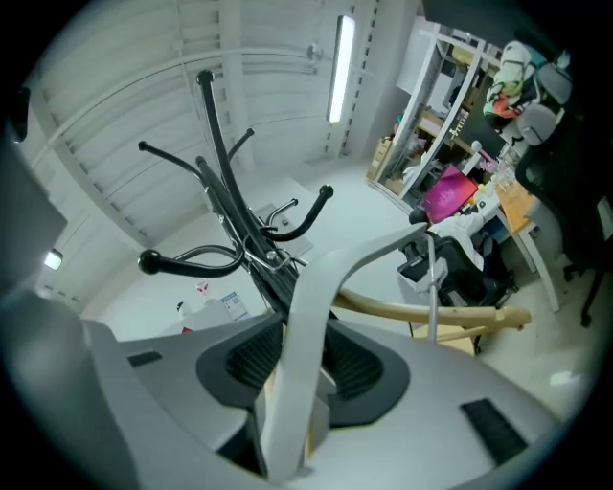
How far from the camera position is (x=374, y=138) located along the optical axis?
2.162m

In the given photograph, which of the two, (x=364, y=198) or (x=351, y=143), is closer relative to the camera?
(x=364, y=198)

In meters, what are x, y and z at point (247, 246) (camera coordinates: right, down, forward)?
(-0.073, 0.005, 0.173)

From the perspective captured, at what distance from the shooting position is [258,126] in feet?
4.351

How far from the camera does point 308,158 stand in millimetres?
2201

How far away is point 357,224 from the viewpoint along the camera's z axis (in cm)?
141.6

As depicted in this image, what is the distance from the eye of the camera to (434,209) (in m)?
1.256

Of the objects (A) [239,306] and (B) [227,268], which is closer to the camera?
(B) [227,268]

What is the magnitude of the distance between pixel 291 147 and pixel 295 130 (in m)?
0.248

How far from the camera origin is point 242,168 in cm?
155.6

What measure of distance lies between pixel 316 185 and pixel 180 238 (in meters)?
1.712

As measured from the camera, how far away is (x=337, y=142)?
83.04 inches

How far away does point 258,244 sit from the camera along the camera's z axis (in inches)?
6.65

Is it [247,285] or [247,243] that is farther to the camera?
[247,285]

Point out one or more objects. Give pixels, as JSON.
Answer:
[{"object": "clothes hanger", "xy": [324, 278]}]

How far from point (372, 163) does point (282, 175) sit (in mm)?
1206

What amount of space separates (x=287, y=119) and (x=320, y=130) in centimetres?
66.0

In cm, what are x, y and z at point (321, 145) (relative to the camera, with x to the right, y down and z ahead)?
(26.3, -162.6, 216.5)
